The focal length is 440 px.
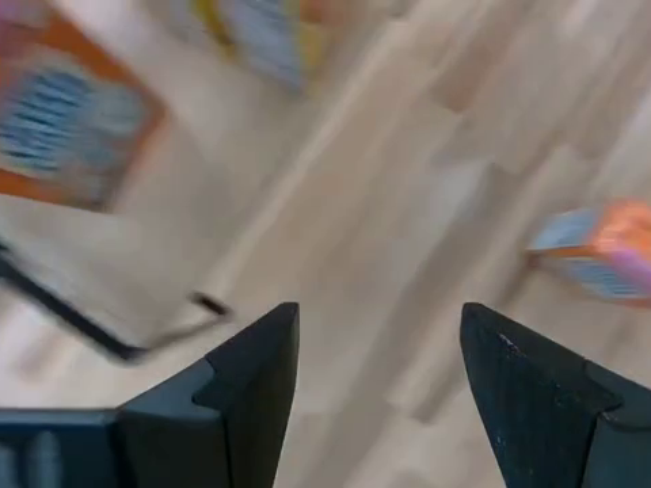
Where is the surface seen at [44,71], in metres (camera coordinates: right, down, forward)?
(-0.105, -0.065, 0.168)

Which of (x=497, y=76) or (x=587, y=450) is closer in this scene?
(x=587, y=450)

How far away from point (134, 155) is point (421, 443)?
1.074 ft

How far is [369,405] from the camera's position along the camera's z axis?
1.280 ft

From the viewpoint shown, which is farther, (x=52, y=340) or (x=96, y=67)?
(x=52, y=340)

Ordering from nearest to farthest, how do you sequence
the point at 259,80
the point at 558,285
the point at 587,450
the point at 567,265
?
the point at 587,450 < the point at 259,80 < the point at 567,265 < the point at 558,285

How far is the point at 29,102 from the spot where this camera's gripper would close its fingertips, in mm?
158

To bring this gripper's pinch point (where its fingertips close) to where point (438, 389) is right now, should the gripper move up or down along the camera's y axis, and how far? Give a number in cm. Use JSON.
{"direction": "down", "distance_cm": 11.1}

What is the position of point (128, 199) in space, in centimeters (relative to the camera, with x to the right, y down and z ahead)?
(-11.4, -2.6, 26.0)

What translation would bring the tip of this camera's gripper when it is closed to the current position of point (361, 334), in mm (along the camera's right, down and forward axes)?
(17, 61, 285)

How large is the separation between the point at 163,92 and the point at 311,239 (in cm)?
18.3

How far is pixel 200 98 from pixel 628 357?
0.409 meters

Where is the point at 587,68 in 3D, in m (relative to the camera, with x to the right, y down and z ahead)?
(0.243, -0.163, 0.393)

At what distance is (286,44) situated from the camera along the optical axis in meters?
0.192

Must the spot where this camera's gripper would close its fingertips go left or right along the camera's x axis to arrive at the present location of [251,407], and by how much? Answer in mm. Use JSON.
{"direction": "left", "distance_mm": 27}

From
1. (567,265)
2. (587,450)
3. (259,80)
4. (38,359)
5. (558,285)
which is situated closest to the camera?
(587,450)

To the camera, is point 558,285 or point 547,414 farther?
point 558,285

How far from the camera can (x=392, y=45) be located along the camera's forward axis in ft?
1.332

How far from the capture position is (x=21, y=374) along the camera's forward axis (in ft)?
1.353

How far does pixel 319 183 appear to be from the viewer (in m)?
0.404

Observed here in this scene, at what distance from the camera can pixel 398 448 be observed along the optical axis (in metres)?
0.387

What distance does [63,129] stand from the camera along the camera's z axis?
0.192 m

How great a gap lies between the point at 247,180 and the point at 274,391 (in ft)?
0.620

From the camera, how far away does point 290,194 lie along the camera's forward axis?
15.95 inches

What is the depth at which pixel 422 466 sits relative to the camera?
38.4 cm

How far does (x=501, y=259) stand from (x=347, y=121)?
0.618 feet

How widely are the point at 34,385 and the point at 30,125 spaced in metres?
0.331
